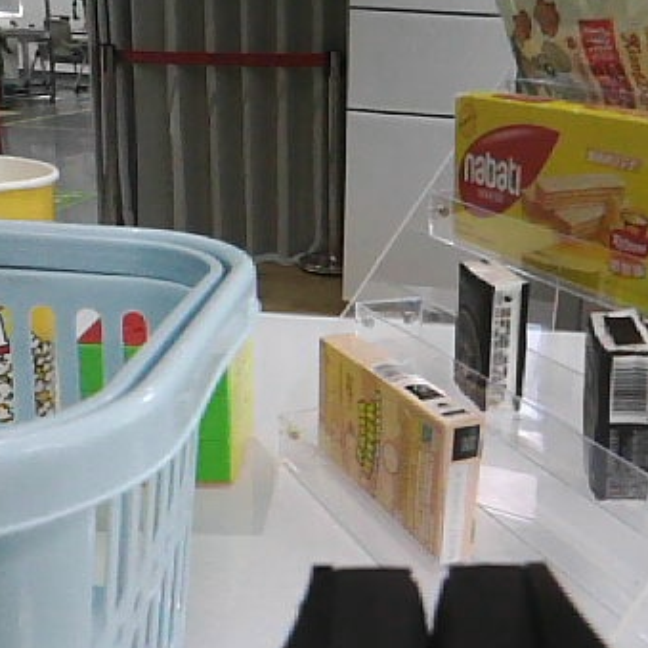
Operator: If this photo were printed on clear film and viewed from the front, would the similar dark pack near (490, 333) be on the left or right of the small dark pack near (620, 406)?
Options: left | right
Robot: left
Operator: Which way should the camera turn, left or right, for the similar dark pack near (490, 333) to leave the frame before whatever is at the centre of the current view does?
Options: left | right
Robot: left
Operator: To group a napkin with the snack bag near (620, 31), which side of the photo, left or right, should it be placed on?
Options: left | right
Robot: right
